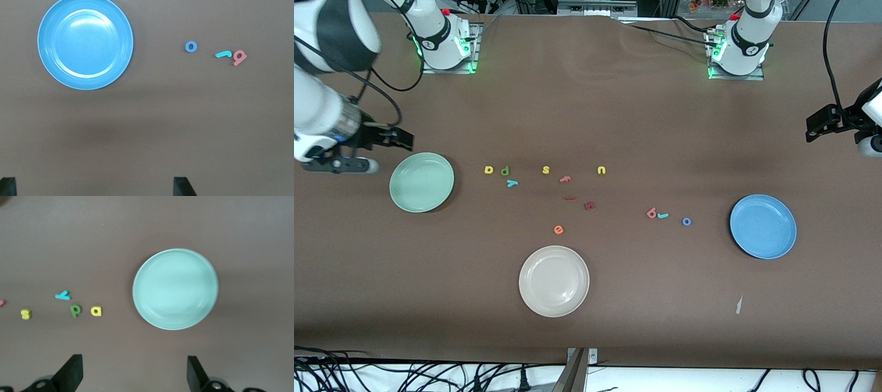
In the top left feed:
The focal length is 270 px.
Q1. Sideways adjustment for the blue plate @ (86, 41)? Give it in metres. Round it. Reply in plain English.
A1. I need to move sideways to line up with the blue plate @ (86, 41), and the move is 0.05 metres left.

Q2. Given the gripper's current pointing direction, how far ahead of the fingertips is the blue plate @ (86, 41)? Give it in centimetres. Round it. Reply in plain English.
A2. The approach-axis offset between the TCP and the blue plate @ (86, 41) is 41 centimetres.

